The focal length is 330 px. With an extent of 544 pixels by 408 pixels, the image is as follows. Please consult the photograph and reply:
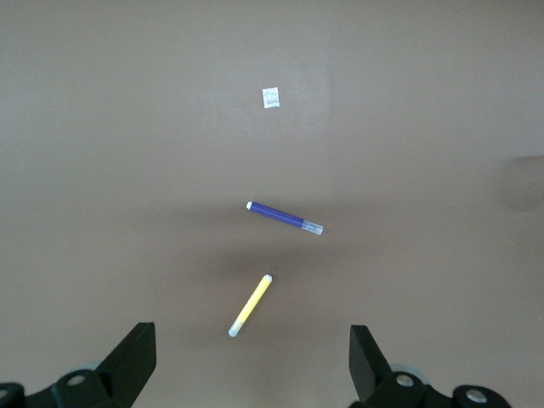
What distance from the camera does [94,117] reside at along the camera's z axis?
524 mm

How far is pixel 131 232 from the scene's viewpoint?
0.564 meters

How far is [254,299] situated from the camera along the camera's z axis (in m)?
0.576

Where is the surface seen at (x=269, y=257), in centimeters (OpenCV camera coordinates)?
(-1.0, 8.6, 57.2)

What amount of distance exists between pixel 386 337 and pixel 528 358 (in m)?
0.274

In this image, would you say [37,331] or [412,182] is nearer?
[412,182]

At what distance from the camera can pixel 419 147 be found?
20.98 inches

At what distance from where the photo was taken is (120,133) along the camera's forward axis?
52.9 cm

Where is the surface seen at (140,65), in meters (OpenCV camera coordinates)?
(-0.208, -0.221, 0.507)

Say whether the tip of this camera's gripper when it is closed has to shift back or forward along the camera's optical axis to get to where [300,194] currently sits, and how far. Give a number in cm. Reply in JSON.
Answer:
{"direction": "forward", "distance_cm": 38.5}

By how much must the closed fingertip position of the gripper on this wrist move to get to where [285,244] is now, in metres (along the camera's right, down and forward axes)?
(0.028, 0.001, 0.404)

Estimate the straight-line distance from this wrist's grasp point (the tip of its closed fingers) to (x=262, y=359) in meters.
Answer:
0.503

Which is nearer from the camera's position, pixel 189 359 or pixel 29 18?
pixel 29 18

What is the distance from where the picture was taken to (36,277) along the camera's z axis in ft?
1.907

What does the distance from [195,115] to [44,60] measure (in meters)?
0.245

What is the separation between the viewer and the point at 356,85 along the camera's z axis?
1.684 ft

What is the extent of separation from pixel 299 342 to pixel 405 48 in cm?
52.9

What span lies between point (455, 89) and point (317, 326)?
0.461 meters

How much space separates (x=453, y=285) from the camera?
584mm

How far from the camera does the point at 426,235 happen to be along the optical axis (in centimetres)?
56.4

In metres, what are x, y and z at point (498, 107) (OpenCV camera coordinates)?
(0.356, -0.159, 0.519)

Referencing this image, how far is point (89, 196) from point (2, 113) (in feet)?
0.598

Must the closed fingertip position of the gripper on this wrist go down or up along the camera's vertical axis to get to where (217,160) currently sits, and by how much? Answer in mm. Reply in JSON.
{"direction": "up", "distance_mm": 140}

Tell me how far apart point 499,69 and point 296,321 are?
53.2 cm

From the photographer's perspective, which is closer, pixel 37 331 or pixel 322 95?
pixel 322 95
